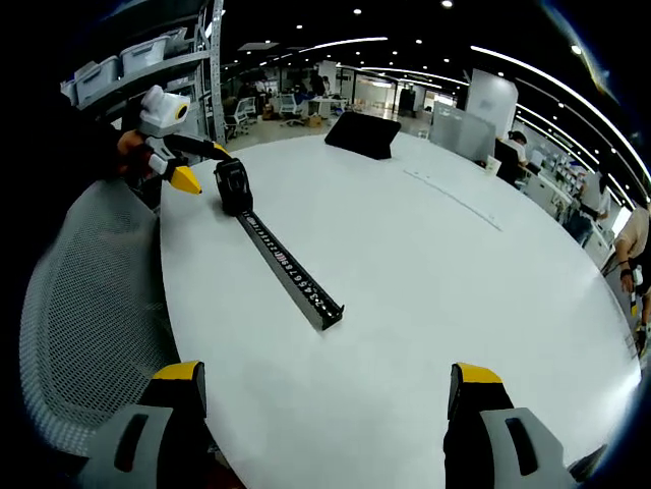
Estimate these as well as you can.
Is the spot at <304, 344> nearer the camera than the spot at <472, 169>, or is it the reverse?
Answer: The spot at <304, 344>.
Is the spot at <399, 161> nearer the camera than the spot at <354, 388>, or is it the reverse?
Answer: The spot at <354, 388>.
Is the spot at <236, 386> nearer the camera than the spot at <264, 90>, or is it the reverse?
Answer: The spot at <236, 386>.
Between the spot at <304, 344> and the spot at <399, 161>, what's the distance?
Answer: 588 millimeters.
